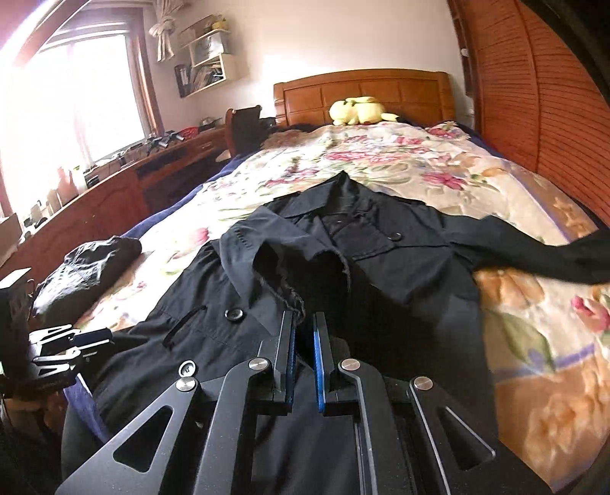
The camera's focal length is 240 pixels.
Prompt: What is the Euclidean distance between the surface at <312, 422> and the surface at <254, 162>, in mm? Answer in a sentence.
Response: Taking depth into account, the surface at <312, 422> and the surface at <254, 162> are 1193 mm apart.

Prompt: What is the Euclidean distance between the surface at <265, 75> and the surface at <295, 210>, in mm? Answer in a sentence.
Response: Taking depth into account, the surface at <265, 75> and the surface at <295, 210> are 1868 mm apart.

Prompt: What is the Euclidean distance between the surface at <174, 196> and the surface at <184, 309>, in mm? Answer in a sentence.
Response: Taking depth into account, the surface at <174, 196> and the surface at <184, 309> are 1422 mm apart.

